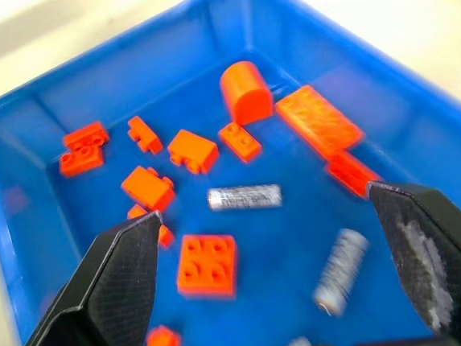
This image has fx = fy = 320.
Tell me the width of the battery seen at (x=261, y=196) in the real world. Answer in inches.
0.5 in.

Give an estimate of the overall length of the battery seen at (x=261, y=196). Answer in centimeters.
4.8 cm.

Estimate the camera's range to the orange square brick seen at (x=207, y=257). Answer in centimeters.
18.4 cm.

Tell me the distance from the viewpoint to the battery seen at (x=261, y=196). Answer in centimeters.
20.6 cm.

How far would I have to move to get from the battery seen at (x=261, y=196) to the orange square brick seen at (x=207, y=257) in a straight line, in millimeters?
53 mm.

